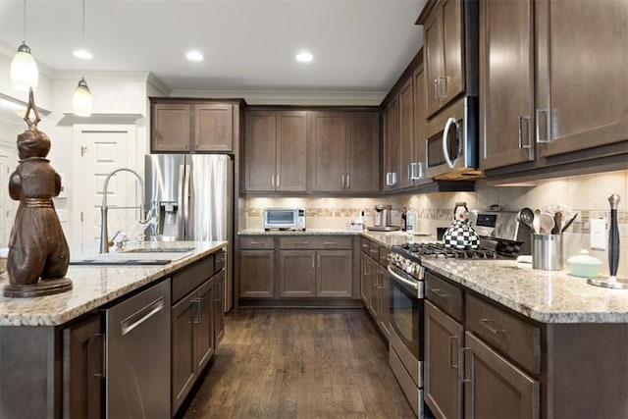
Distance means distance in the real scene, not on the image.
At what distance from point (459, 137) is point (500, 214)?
67 centimetres

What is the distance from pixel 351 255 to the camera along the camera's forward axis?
14.3ft

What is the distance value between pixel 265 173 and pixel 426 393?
3232 millimetres

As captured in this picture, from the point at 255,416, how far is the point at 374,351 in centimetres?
126

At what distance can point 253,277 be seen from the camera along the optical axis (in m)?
4.34

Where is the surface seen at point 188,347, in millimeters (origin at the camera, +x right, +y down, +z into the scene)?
(-731, 808, 2129)

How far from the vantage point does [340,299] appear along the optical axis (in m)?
4.40

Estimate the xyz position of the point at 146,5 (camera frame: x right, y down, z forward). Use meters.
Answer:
(-1.29, -1.57, 2.81)

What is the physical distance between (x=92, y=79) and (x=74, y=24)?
118 centimetres

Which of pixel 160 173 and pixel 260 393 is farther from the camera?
pixel 160 173

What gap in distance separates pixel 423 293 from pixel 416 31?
2354 millimetres

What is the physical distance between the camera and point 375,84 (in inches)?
179

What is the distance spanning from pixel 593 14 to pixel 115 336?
1916 mm

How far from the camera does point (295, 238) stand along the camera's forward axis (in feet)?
14.3

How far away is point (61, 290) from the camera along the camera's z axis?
1.20 meters

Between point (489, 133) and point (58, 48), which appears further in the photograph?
point (58, 48)

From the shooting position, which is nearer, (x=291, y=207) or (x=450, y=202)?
(x=450, y=202)

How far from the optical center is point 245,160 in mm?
4590

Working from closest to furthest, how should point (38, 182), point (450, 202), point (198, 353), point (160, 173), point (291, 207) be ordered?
point (38, 182)
point (198, 353)
point (450, 202)
point (160, 173)
point (291, 207)

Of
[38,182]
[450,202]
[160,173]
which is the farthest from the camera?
[160,173]

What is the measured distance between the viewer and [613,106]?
110 centimetres

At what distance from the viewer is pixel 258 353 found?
3.02 meters

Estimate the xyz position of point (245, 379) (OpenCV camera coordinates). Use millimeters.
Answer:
(-481, 1198, 2572)
